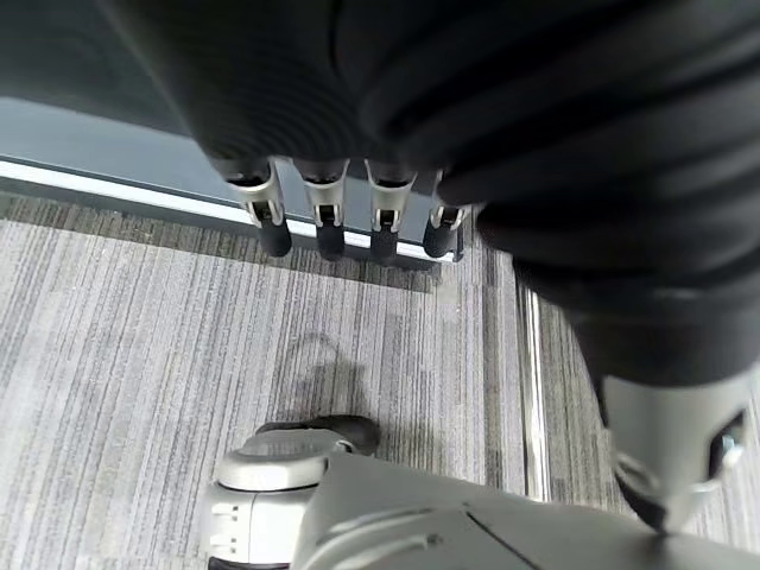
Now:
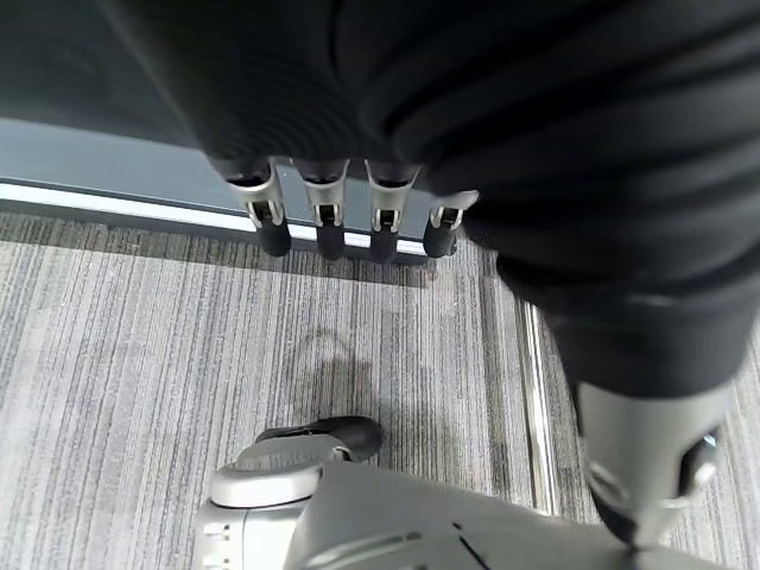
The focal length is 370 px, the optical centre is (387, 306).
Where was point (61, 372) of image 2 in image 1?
[68, 354]
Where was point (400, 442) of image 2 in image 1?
[397, 443]
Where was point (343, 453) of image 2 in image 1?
[346, 446]
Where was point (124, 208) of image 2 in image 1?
[140, 196]
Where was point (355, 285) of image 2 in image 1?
[361, 286]
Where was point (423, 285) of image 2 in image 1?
[427, 290]
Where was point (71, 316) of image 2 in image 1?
[82, 300]
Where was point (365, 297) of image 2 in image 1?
[370, 299]
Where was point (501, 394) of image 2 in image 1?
[499, 403]
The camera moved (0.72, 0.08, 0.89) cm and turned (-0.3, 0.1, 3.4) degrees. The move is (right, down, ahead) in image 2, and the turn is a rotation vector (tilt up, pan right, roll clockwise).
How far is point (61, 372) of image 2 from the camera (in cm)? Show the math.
Same point in image 1: (68, 354)
Lens distortion: small
Corrected for the turn = (68, 354) rotated by (0.3, -0.1, -3.4) degrees = (70, 371)
Parallax in x = 70 - 61 = 9 px, too small to triangulate
Estimated depth ≈ 51.1 cm
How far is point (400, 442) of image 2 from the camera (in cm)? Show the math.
Same point in image 1: (397, 443)
Lens distortion: small
Corrected for the turn = (397, 443) rotated by (0.3, -0.1, -3.4) degrees = (404, 440)
Parallax in x = 404 - 400 = 4 px, too small to triangulate
Estimated depth ≈ 57.8 cm
